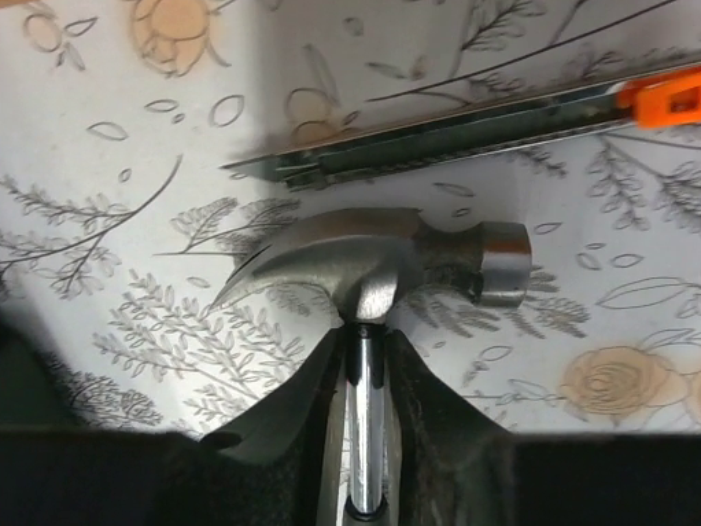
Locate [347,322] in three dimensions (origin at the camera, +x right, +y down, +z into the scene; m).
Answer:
(-0.001, 0.015, 0.136)

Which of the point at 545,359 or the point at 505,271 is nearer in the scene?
the point at 505,271

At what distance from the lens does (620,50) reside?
0.103m

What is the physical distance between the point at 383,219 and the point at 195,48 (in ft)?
0.181

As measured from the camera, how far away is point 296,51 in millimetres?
113

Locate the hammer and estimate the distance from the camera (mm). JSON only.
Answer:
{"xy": [384, 257], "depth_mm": 124}

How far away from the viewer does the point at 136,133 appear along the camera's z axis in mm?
129

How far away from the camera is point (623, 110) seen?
0.351 feet

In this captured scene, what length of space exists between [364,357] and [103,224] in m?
0.077

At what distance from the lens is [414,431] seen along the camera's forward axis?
0.264 ft

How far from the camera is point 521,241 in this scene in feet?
0.383

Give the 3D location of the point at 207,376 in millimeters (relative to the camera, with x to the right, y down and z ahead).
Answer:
(-45, 36, 169)

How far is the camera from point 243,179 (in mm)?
131

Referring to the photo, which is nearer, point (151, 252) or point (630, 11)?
point (630, 11)

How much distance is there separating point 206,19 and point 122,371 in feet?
0.372

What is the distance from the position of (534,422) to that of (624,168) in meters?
0.082

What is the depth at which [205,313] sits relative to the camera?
155mm

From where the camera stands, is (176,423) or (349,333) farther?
(176,423)
